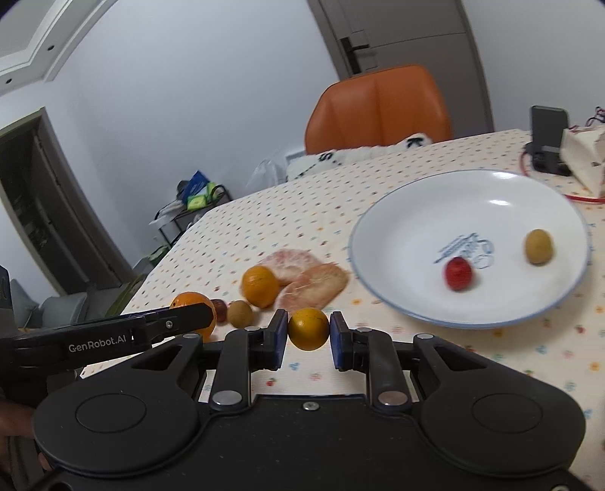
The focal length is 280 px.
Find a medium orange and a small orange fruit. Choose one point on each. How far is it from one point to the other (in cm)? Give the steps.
Medium orange: pixel (260, 286), depth ≈ 25.2 cm
Small orange fruit: pixel (308, 329), depth ≈ 12.3 cm
Gap in the image plane ≈ 4.5 cm
Depth gap = 25.2 − 12.3 = 12.9 cm
Straight-line distance = √(gap in the image plane² + depth gap²) = √(4.5² + 12.9²) = 13.7 cm
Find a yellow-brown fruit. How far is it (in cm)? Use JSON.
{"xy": [538, 246], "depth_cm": 16.3}
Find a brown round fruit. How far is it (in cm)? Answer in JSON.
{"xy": [239, 314], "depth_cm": 24.4}
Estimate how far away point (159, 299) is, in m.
0.360
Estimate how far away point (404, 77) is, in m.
0.641
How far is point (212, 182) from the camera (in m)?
1.858
